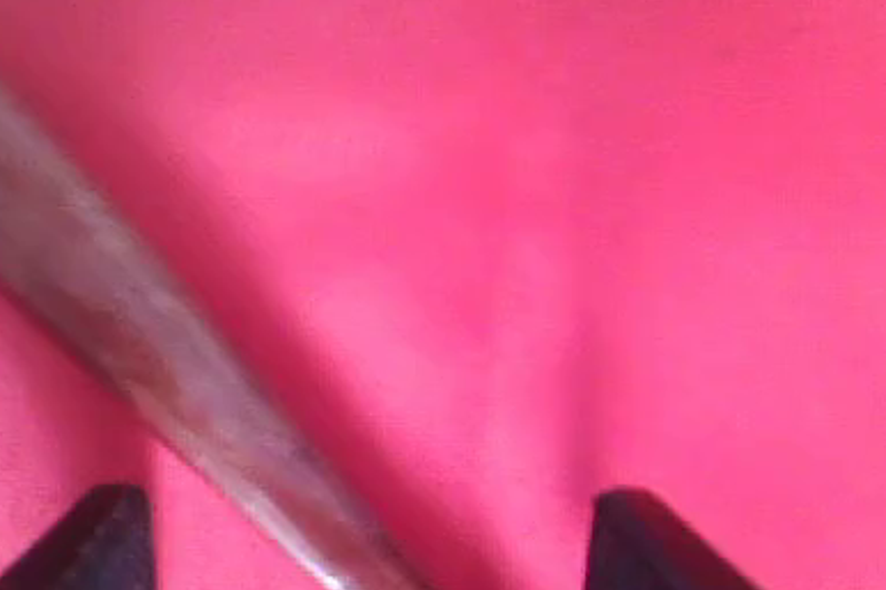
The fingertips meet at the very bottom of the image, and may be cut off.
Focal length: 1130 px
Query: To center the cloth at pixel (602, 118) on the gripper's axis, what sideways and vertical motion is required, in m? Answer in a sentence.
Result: The sideways and vertical offset from the gripper's axis to the cloth at pixel (602, 118) is 0.027 m right and 0.042 m up.
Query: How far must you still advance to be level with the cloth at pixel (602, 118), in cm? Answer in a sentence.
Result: The approach depth from the fingertips to the cloth at pixel (602, 118) is about 3.0 cm.
